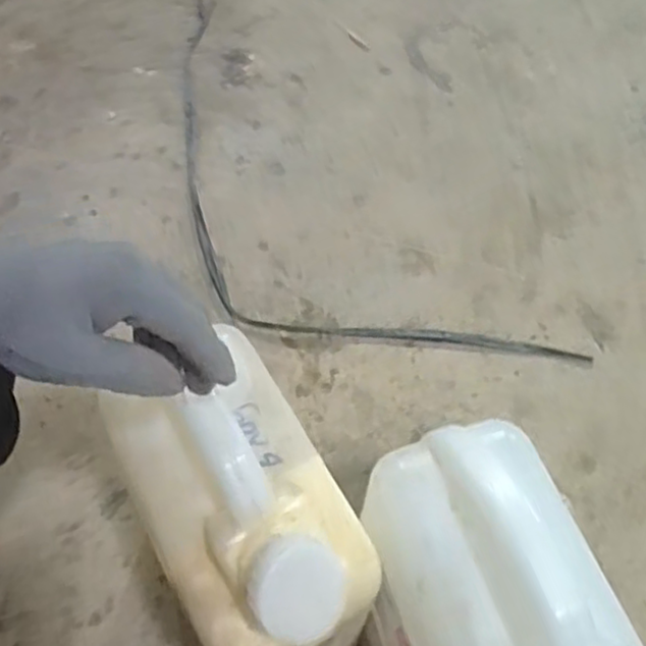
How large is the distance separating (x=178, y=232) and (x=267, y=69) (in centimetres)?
31.8

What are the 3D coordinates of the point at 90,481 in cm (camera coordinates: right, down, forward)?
(-22.1, 14.8, 67.5)

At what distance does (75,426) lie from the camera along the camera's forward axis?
2.303 feet

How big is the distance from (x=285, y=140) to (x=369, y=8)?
0.324 meters

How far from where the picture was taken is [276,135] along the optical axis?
0.932 m

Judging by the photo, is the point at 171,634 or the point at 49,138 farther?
the point at 49,138

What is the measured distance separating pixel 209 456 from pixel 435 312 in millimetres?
443

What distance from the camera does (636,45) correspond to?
1073mm

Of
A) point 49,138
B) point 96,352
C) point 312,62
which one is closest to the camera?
point 96,352

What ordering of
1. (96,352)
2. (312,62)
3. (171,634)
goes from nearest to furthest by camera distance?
(96,352), (171,634), (312,62)

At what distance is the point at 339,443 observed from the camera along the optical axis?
70.3 centimetres

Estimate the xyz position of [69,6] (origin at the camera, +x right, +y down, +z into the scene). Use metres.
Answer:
(-0.411, -0.512, 1.079)

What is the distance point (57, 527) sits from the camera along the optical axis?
25.59 inches

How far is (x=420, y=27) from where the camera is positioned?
3.433 ft

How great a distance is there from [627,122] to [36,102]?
83.0 centimetres

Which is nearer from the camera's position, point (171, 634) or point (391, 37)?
point (171, 634)

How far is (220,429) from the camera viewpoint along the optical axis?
38.8 cm

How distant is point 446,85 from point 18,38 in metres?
0.657

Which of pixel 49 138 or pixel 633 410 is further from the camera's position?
pixel 49 138

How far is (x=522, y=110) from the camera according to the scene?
975 millimetres

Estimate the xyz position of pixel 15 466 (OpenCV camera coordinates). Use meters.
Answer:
(-0.297, 0.137, 0.685)

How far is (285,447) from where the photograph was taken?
43.1 cm

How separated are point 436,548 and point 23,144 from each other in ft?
2.533
